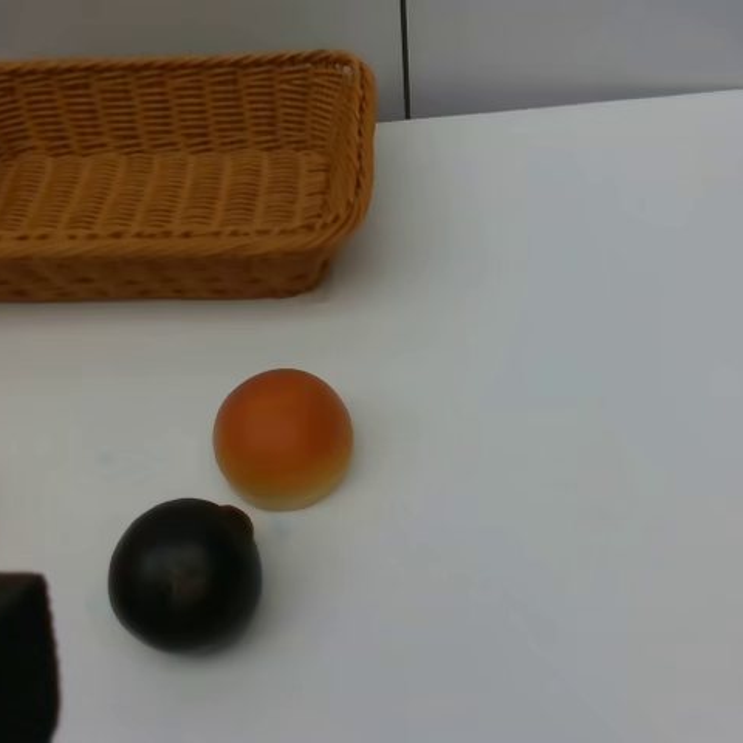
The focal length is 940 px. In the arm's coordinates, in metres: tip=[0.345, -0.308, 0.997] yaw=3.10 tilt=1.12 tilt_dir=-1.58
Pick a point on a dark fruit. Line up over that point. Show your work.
Dark fruit: pixel (184, 579)
Going straight down, the gripper lands: below the picture
Offset right in the picture ≈ -0.082 m
Offset up in the picture ≈ 0.130 m
Picture right, in the arm's axes = (cos(yaw), sin(yaw)) = (cos(3.10), sin(3.10)) = (-0.999, 0.042)
Picture up, in the arm's axes = (-sin(yaw), cos(yaw)) = (-0.042, -0.999)
Move = offset right × picture right + offset up × picture up = -0.082 × (-0.999, 0.042) + 0.130 × (-0.042, -0.999) = (0.076, -0.133) m
New position = tip + move = (0.345, -0.308) + (0.076, -0.133) = (0.421, -0.441) m
Length of the move = √(0.076² + (-0.133)²) = 0.153 m
Lined up already (within 0.02 m)? 0.153 ≥ 0.02, so no
